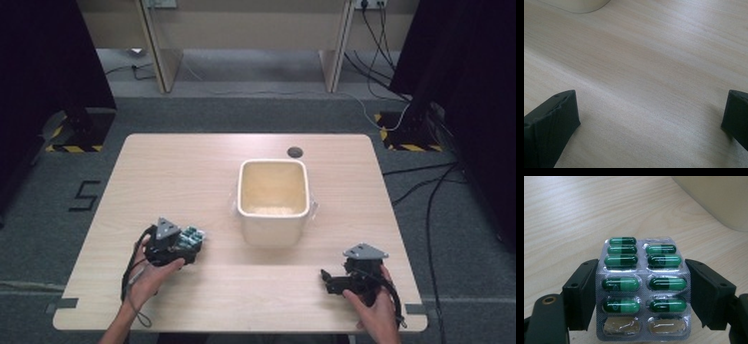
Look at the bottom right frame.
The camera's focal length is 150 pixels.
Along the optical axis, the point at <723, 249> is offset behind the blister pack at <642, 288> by 7.9 cm.
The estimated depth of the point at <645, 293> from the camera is 8.2 cm.
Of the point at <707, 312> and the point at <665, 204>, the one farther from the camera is the point at <665, 204>.
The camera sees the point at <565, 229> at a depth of 16.0 cm.
